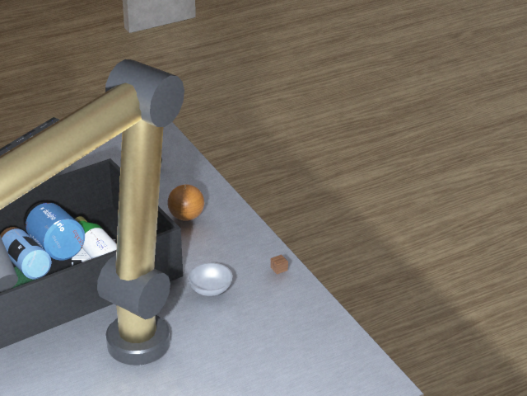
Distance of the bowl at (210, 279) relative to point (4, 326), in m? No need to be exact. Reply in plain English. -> Roughly 0.4 m in a straight line.
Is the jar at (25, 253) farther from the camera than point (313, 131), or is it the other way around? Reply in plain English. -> Point (313, 131), by depth.
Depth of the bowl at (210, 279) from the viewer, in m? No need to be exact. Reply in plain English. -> Close to 2.4 m.
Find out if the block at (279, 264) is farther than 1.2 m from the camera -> yes
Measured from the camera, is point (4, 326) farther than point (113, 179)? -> no
